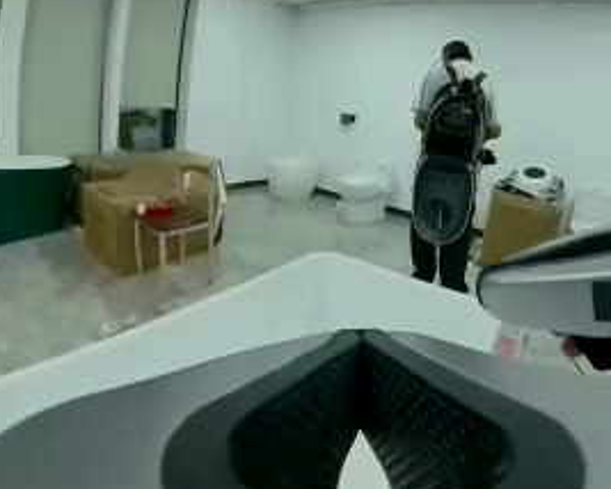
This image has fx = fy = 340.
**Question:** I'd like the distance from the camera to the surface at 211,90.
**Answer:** about 3.709 meters

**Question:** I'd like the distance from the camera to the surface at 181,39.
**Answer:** about 3.317 meters

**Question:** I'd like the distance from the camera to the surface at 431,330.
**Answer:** about 1.100 meters

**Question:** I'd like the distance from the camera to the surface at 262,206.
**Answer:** about 3.818 meters

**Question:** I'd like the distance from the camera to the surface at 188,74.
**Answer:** about 3.430 meters

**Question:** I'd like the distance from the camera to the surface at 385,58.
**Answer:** about 3.418 meters

